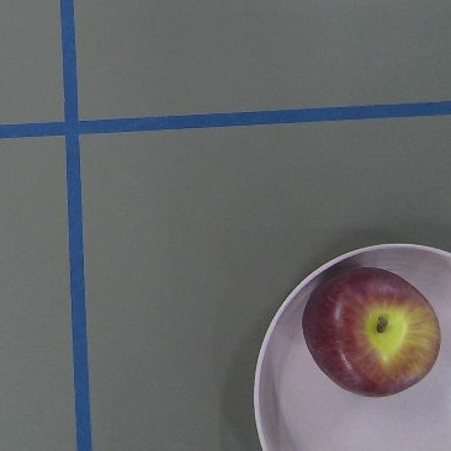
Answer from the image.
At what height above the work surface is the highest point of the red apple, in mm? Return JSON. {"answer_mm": 76}
